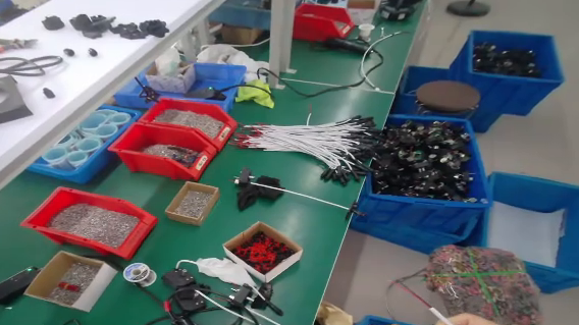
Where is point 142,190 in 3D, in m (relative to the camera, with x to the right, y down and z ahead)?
(-0.421, 0.101, 0.896)

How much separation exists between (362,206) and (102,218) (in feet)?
3.239

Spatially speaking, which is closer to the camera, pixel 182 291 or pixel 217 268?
pixel 182 291

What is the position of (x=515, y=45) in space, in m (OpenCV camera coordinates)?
(1.202, -0.794, 2.273)

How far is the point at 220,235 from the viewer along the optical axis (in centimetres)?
80.4

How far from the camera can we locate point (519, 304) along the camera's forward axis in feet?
3.149

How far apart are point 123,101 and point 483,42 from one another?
6.557ft

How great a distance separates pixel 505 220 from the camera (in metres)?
1.822

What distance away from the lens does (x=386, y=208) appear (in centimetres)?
131.4

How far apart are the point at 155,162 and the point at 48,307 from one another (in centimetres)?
54.5

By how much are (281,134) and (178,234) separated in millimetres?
532

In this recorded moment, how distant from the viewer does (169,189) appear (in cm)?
90.7

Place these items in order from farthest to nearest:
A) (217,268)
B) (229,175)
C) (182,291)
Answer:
(229,175), (217,268), (182,291)

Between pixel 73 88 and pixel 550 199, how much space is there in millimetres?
2095

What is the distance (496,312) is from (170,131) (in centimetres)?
119.0

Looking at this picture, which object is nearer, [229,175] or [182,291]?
[182,291]

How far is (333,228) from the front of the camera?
860 mm

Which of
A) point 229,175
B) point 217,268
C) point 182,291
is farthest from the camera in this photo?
point 229,175

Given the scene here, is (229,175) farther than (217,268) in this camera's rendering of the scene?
Yes

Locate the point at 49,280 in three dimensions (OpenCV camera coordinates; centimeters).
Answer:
(-53.6, 33.9, 60.7)

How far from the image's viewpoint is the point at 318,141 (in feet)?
3.550

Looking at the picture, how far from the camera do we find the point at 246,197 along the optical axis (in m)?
0.857

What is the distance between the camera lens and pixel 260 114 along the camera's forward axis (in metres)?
1.258
